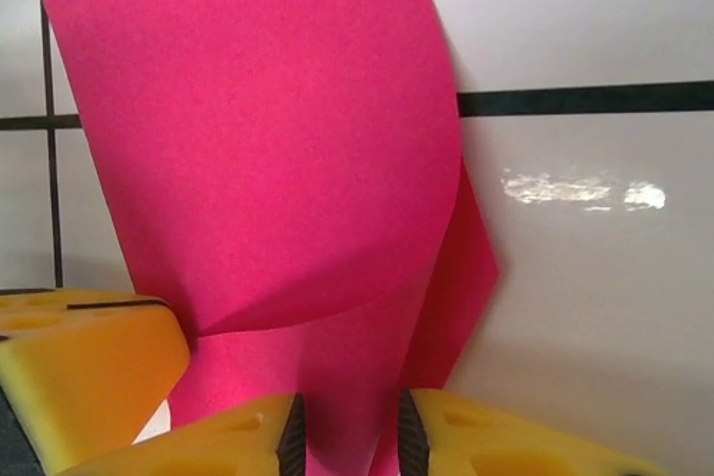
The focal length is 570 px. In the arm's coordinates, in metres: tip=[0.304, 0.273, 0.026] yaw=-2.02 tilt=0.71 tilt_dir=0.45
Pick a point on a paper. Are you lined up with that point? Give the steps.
Paper: pixel (246, 23)
Going straight down, the gripper lands at: (385, 399)
Error right in the picture ≈ -0.030 m
Error up in the picture ≈ 0.071 m
Picture right, in the arm's axes = (cos(yaw), sin(yaw)) = (cos(-2.02), sin(-2.02)) = (-0.434, -0.901)
Picture up, in the arm's axes = (-sin(yaw), cos(yaw)) = (0.901, -0.434)
Move = error right · picture right + error up · picture up = -0.030 · (-0.434, -0.901) + 0.071 · (0.901, -0.434) = (0.077, -0.004) m
New position = tip + move = (0.304, 0.273) + (0.077, -0.004) = (0.381, 0.269) m
Distance to move = √(0.077² + (-0.004)²) = 0.077 m
Lined up (within 0.02 m)? 0.077 ≥ 0.02, so no
